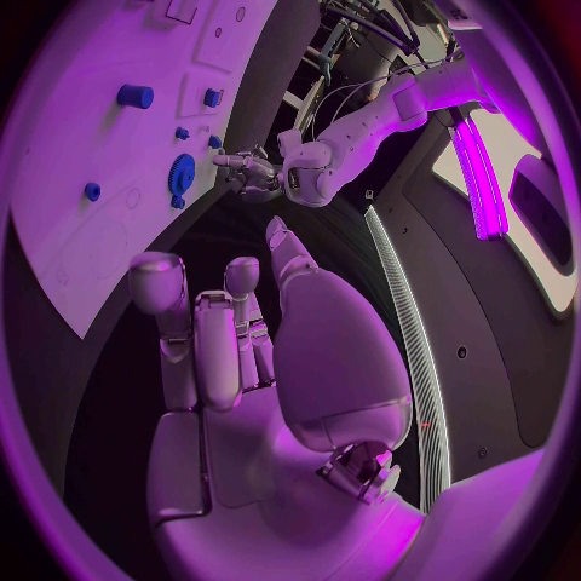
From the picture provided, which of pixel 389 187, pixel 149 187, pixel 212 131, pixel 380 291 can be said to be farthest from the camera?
pixel 389 187

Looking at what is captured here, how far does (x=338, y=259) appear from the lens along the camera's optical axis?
1370mm

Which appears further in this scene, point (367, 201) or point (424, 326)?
point (367, 201)

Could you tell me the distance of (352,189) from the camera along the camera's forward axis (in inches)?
97.65

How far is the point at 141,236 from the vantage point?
7.40 inches

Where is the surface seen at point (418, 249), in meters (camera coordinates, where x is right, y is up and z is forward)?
(1.501, 0.374, 1.474)

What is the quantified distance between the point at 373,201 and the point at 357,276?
186.9cm

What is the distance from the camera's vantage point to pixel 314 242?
1.28 meters

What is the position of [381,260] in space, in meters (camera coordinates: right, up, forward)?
(1.323, 0.333, 2.012)

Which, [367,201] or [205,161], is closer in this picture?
[205,161]

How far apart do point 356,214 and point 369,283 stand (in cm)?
131.1

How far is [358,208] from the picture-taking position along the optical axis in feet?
8.79

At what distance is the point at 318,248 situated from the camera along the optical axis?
1.27 metres

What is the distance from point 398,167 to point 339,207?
134.3 cm

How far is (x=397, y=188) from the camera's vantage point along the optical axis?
1.99 meters

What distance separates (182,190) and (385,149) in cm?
293.7

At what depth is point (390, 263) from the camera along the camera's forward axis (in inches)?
73.16

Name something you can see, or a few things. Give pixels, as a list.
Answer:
- board (73,182)
